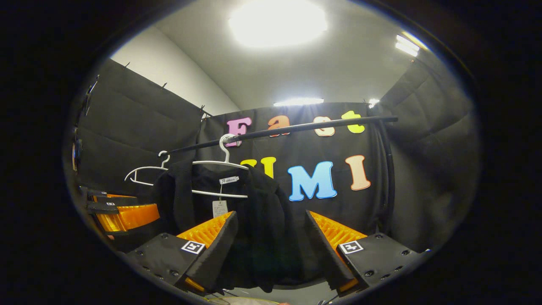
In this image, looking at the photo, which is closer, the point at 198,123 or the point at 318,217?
the point at 318,217

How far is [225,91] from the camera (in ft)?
8.717

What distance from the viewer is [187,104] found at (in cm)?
115.7

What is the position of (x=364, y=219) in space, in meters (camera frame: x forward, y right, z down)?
(0.706, 0.665, 0.518)

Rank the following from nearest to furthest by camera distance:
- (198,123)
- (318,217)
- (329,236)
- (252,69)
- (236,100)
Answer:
(329,236), (318,217), (198,123), (252,69), (236,100)

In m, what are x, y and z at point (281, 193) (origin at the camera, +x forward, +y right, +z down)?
(0.382, 0.028, 0.124)

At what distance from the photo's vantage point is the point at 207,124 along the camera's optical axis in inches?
52.95

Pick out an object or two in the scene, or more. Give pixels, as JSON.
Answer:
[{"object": "empty hanger", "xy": [144, 169]}]

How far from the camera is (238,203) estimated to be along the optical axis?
0.351 meters

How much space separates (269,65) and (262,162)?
2.108 meters

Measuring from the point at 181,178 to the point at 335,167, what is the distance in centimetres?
95.5

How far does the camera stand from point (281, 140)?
1141 millimetres

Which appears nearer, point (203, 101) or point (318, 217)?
point (318, 217)

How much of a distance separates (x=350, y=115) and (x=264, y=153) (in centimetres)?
94.1

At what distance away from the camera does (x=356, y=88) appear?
7.148 ft

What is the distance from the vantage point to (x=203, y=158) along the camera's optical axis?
114.1cm

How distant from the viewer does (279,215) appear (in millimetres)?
339

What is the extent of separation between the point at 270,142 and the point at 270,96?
2.161 m
